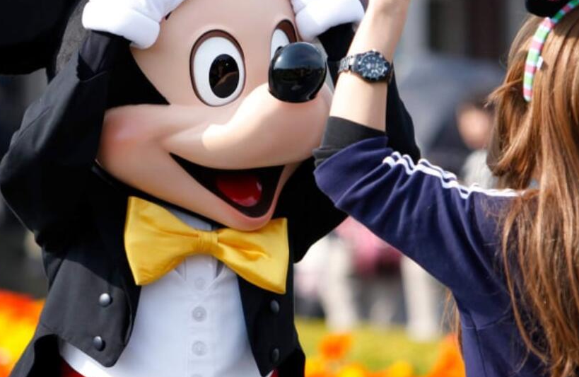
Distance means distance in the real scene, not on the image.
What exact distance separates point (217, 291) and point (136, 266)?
0.80 ft

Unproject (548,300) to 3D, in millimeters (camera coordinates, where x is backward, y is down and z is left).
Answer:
(-4408, 187, -432)

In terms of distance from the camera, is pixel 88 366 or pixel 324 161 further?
pixel 88 366

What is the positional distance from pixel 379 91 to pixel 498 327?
0.46 meters

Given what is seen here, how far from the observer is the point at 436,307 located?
51.4ft

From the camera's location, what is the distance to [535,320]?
4499mm

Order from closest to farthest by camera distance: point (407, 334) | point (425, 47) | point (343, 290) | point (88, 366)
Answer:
point (88, 366) → point (407, 334) → point (343, 290) → point (425, 47)

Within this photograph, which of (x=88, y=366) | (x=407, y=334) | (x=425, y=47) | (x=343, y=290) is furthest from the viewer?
(x=425, y=47)

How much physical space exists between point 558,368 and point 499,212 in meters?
0.28

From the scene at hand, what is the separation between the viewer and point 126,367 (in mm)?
5279

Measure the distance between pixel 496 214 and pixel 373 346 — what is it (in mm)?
7618

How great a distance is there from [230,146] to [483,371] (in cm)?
84

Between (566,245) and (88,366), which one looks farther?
(88,366)

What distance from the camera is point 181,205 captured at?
5402mm

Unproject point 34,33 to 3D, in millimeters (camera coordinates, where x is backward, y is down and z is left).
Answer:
(-5554, -325, 535)

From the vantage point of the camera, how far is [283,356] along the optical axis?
5.56m

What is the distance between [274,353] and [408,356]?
5955 millimetres

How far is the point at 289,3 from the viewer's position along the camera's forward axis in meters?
5.58

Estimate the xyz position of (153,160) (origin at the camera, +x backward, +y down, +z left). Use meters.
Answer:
(-5.28, -0.06, 0.27)

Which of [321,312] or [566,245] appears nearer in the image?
[566,245]

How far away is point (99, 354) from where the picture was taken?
5.19 metres

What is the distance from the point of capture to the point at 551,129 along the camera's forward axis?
4.53m

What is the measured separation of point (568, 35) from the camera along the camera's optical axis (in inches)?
182
